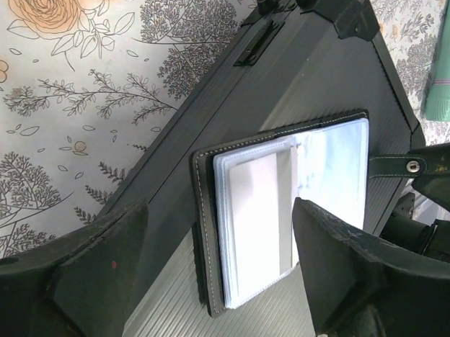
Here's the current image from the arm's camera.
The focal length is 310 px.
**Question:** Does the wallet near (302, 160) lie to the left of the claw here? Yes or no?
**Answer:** No

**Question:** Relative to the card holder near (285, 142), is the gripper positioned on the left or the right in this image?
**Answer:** Left

